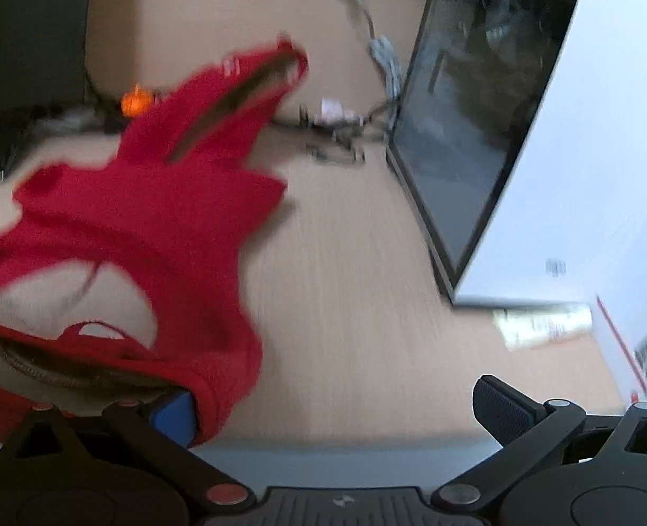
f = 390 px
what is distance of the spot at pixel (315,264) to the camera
Approximately 44.1 cm.
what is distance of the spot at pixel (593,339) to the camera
Approximately 38.5 cm.
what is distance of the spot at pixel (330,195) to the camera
Approximately 56.0 cm.
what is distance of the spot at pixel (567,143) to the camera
Approximately 26.7 cm.
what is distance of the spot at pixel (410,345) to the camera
Approximately 37.2 cm.
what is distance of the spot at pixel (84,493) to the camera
Approximately 4.9 cm.
